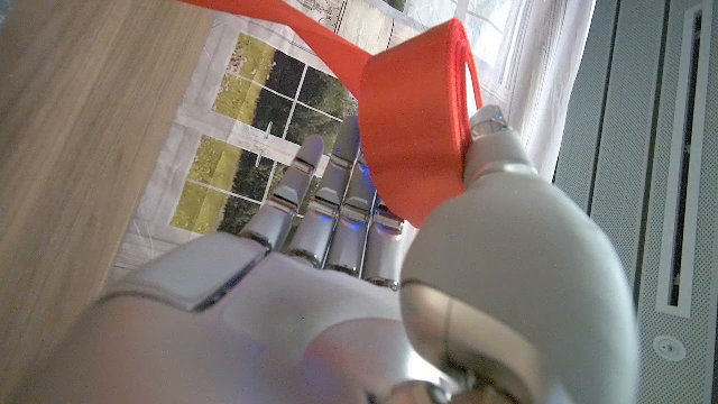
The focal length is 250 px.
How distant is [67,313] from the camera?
1.064 ft

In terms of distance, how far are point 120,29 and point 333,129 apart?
1.009 ft

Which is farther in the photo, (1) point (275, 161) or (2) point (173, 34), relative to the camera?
(1) point (275, 161)

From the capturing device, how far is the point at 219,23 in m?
0.452

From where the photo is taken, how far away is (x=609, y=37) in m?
1.369

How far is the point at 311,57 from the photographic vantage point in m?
0.495

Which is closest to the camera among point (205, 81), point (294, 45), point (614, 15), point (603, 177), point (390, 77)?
point (390, 77)

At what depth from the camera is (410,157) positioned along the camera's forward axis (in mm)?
101

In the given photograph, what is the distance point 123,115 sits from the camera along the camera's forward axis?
0.311 metres

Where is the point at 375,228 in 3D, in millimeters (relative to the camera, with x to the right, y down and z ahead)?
(6, 8, 129)

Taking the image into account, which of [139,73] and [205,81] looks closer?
[139,73]

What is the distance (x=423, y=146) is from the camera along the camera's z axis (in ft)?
0.317

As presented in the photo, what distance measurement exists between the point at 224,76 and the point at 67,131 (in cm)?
25.5

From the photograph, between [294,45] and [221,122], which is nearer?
[221,122]

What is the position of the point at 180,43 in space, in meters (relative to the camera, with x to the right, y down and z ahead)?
(-0.275, -0.233, 0.374)

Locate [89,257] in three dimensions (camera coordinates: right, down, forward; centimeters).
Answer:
(-36.2, 5.7, 33.0)

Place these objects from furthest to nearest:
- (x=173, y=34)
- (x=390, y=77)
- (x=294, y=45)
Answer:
(x=294, y=45), (x=173, y=34), (x=390, y=77)

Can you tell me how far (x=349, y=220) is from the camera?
12.6cm

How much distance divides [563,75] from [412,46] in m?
0.853

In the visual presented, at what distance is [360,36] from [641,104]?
142.7 cm

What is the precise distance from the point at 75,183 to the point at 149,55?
16.9 cm

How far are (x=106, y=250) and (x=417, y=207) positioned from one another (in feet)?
1.533

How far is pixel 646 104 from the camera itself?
112.8 centimetres
